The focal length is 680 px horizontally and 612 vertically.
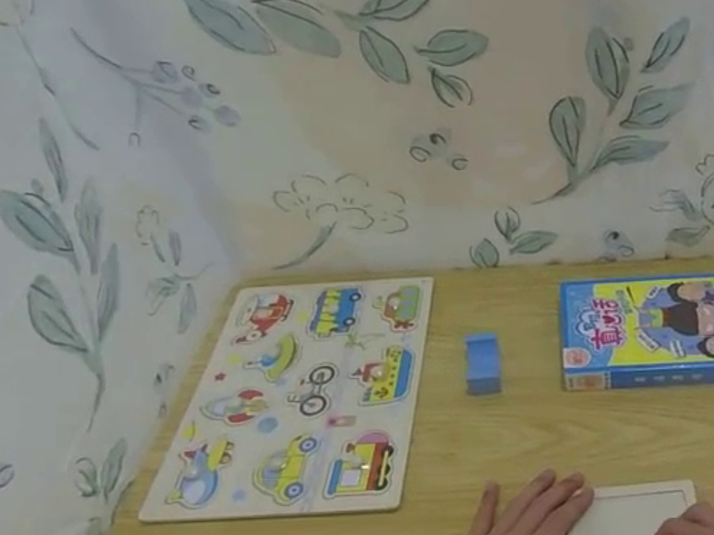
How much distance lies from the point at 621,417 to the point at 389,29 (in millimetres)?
421

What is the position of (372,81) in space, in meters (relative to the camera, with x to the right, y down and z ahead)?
(0.015, -0.178, 0.609)

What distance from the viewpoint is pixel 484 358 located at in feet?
2.142

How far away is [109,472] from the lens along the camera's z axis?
2.101 ft

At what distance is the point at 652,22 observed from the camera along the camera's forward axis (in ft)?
1.653

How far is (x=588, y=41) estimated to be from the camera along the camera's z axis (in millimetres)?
532

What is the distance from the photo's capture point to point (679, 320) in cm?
60.8

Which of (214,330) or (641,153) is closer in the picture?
(641,153)

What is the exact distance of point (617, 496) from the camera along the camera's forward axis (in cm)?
51.8

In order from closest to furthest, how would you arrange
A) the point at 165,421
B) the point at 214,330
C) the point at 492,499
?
1. the point at 492,499
2. the point at 165,421
3. the point at 214,330

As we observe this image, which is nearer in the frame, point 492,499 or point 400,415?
point 492,499

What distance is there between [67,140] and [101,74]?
0.299ft

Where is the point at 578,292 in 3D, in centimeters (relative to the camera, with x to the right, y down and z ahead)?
(22.3, 2.8, 67.2)

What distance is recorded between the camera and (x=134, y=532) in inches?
25.44

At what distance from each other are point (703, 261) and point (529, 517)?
387 millimetres

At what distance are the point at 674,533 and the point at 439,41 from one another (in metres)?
0.464

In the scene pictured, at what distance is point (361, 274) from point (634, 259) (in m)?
0.320

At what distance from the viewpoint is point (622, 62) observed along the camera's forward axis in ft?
1.776

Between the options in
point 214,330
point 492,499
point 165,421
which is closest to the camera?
point 492,499

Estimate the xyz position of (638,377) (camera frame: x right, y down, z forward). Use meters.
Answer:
(0.257, 0.115, 0.592)

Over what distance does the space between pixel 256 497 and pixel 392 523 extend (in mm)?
124

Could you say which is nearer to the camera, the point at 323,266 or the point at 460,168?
the point at 460,168

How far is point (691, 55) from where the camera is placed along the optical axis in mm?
506
